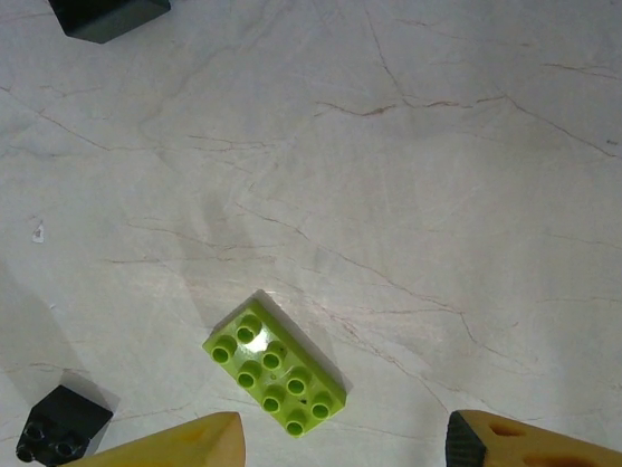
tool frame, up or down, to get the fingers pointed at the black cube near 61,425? down
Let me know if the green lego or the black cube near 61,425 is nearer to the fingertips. green lego
